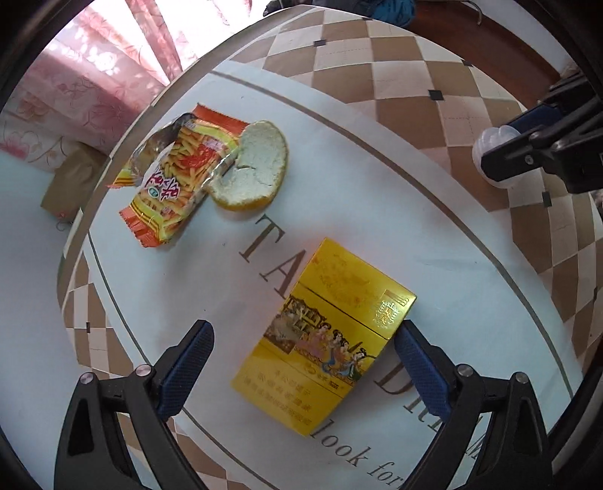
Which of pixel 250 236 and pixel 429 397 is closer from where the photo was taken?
pixel 429 397

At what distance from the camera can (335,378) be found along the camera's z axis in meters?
0.085

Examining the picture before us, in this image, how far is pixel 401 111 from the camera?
0.106 m

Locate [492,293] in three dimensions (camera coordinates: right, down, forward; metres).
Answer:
(0.095, 0.019, 0.086)

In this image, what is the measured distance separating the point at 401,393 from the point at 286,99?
0.578ft

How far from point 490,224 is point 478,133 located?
5.9 centimetres

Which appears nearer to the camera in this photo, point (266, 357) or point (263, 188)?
point (266, 357)

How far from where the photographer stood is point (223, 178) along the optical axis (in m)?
0.118

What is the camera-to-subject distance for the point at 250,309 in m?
0.108

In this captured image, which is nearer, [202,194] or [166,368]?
[166,368]

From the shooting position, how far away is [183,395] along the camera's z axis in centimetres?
6.7

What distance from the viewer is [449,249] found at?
94 mm

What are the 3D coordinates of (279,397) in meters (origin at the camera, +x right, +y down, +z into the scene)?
(-0.010, 0.063, 0.089)

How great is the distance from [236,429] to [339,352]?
8.2 cm

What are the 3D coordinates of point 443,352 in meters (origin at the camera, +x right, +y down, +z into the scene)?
(0.055, 0.038, 0.072)

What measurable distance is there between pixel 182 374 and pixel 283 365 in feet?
0.139

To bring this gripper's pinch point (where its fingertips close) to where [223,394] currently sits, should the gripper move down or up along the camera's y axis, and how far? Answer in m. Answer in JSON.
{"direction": "down", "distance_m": 0.042}

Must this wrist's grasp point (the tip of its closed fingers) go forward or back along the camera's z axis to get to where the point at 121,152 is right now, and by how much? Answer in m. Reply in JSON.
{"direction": "forward", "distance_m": 0.022}

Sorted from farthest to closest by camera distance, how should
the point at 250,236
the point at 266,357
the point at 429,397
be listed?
the point at 250,236
the point at 266,357
the point at 429,397

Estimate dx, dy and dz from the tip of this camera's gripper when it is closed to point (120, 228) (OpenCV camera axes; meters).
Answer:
(-0.141, -0.055, 0.006)

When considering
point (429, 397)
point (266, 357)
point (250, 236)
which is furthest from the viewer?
point (250, 236)

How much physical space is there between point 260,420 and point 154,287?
100mm

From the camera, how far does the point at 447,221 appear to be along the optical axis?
0.313 ft

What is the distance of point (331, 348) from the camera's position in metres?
0.087

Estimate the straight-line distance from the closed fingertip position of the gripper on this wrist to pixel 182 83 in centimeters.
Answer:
22.8

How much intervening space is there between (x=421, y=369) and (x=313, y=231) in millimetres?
77

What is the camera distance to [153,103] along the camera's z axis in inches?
6.08
